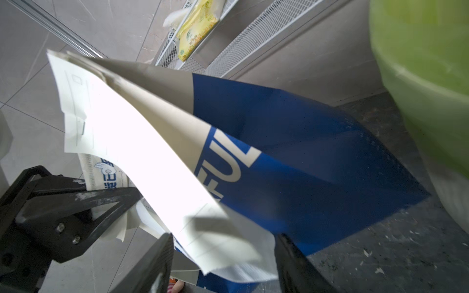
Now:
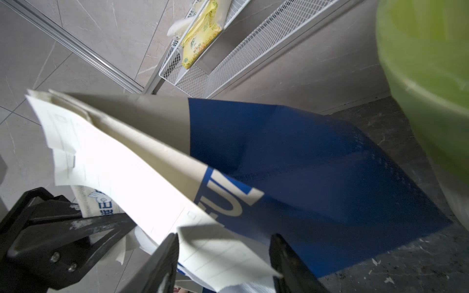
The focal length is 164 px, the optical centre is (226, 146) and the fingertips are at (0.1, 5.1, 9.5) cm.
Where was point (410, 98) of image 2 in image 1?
[399, 84]
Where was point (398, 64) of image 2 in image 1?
[389, 51]
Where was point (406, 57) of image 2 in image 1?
[396, 43]
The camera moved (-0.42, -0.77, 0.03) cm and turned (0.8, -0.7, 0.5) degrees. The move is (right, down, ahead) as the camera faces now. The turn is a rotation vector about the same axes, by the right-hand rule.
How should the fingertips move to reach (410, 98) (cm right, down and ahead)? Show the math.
In image 1: (399, 84)
Lens distortion: small, but non-square pixels can throw off triangulation
Estimated depth ≈ 9.8 cm
Right of the camera ≈ 11.1 cm
Down from the camera ≈ -2.7 cm
From the fingertips = (right, down, depth) − fingertips = (11.1, -2.7, 9.8) − (0.1, 5.1, 9.5) = (11.0, -7.8, 0.3) cm
Between the fingers? no
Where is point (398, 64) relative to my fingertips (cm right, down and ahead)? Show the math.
In image 1: (389, 51)
Lens distortion: small
With the camera's turn undone = (389, 51) rotated by (-0.8, 0.7, -0.5) degrees = (391, 51)
Shift in y = 51 − 64 = -13 px
Pixels from centre = 51 − 146 = -95 px
Depth = (focal length × move down − pixels from centre × move ahead) ÷ shift = (164 × (-0.77) − (-95) × 0.03) ÷ (-13) = (-126.28 − (-2.85)) ÷ (-13) = -123.43 ÷ (-13) = 9.5 cm
Right of the camera ≈ 10.0 cm
Down from the camera ≈ -4.4 cm
From the fingertips = (right, down, depth) − fingertips = (10.0, -4.4, 9.5) − (0.1, 5.1, 9.5) = (9.9, -9.5, 0.0) cm
Between the fingers? no
